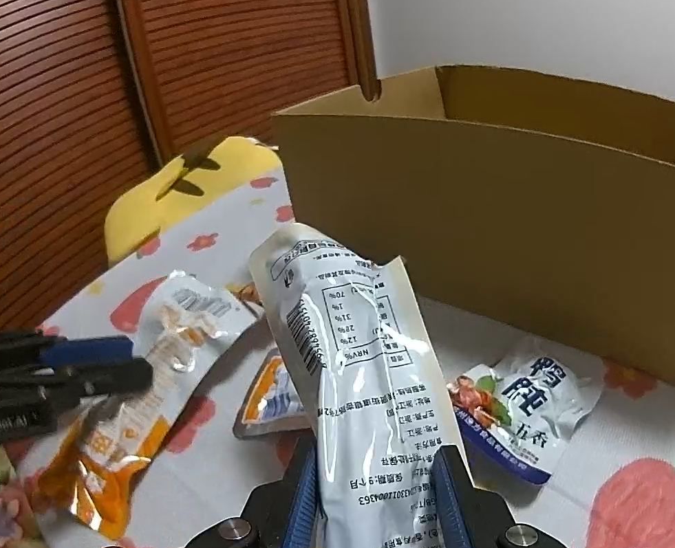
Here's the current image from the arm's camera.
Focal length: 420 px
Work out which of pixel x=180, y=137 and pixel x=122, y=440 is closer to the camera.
Of the two, pixel x=180, y=137 and pixel x=122, y=440, the one nearest the camera is pixel x=122, y=440.
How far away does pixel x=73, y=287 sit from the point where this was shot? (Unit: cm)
The range from the camera to pixel x=73, y=287 is 74.7 cm.
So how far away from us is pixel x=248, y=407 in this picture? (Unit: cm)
The depth of pixel x=248, y=407 is 21.9 cm.
